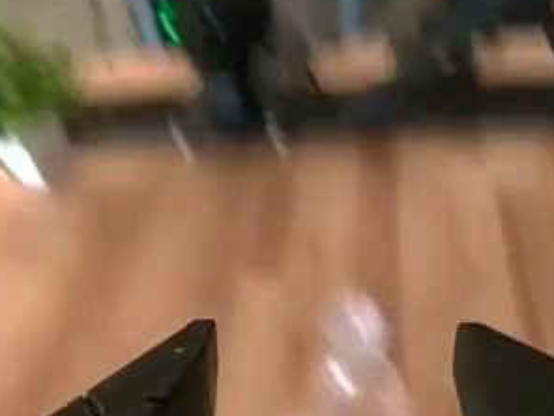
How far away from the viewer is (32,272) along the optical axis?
56.3 cm

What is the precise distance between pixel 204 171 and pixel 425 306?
0.911 feet

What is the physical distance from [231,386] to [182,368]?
38.5cm

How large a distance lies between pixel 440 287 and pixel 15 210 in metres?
0.432

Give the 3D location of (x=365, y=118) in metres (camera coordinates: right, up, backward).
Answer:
(0.096, 0.095, -0.662)

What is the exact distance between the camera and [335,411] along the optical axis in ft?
1.397

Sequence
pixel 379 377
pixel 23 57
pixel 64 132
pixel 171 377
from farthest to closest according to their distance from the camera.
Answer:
1. pixel 64 132
2. pixel 23 57
3. pixel 379 377
4. pixel 171 377

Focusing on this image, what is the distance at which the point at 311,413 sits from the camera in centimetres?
42.6

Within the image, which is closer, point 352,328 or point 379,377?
point 352,328

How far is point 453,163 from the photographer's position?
607 millimetres

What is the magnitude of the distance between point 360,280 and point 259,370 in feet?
0.387

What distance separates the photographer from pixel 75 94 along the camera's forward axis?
757mm

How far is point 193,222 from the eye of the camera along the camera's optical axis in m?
0.588

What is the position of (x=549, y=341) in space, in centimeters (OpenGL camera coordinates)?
(20.5, -10.1, -44.7)

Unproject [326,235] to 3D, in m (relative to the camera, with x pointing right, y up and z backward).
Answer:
(0.046, -0.025, -0.555)

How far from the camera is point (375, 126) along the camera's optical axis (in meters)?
0.665

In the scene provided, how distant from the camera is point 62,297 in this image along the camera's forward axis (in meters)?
0.537

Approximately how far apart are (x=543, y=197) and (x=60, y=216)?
470mm

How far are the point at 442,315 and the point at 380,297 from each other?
0.170 ft

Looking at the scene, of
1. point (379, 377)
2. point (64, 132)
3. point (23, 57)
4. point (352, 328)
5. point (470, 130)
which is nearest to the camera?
point (352, 328)

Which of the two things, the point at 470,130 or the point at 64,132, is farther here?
the point at 64,132

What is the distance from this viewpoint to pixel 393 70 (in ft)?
2.083

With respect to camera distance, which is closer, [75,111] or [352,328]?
[352,328]
